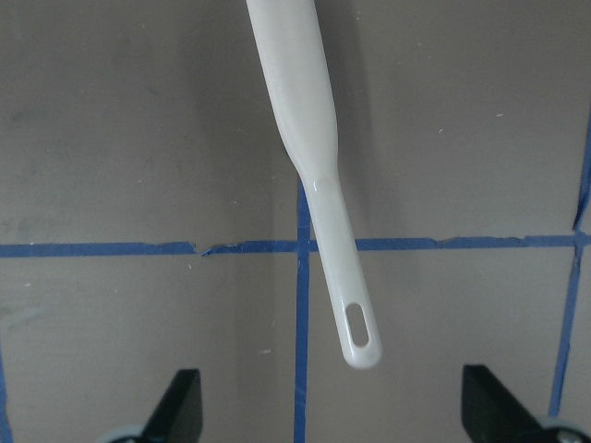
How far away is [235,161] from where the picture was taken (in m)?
0.320

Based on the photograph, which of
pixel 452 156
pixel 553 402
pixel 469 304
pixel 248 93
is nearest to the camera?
pixel 248 93

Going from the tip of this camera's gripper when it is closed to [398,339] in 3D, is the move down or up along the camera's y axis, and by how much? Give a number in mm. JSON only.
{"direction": "down", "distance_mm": 43}

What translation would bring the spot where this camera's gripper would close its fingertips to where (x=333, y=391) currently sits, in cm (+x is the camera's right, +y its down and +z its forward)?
(1.7, 9.0, 20.9)

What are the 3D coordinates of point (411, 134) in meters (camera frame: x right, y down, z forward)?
(0.085, -0.065, 0.331)

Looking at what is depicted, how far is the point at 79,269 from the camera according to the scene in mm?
324

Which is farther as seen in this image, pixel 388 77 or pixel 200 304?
pixel 200 304

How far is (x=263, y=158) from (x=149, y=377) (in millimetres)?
201

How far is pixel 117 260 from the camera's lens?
32.6 cm

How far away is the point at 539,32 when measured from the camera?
324 mm

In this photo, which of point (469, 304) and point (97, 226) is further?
point (469, 304)

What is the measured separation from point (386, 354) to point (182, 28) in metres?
0.303

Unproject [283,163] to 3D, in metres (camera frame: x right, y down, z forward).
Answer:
(-0.013, -0.042, 0.325)

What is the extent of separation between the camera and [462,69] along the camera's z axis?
1.064 ft

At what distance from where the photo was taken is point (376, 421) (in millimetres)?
380

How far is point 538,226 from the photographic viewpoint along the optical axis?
35.7 cm

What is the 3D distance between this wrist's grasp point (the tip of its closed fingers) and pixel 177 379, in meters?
0.056

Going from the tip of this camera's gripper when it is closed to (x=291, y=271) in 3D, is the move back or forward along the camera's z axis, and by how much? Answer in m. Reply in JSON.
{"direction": "forward", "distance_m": 0.183}

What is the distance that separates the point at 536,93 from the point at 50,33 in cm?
35.9

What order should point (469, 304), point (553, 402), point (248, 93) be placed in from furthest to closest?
1. point (553, 402)
2. point (469, 304)
3. point (248, 93)

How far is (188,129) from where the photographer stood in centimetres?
31.2

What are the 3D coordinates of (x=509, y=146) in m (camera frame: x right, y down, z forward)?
(0.166, -0.058, 0.340)

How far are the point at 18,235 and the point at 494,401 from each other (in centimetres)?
32.9

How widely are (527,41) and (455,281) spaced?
7.77 inches

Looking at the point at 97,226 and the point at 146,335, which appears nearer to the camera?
the point at 97,226

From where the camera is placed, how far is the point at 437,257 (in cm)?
35.4

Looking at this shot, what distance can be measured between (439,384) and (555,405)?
117 mm
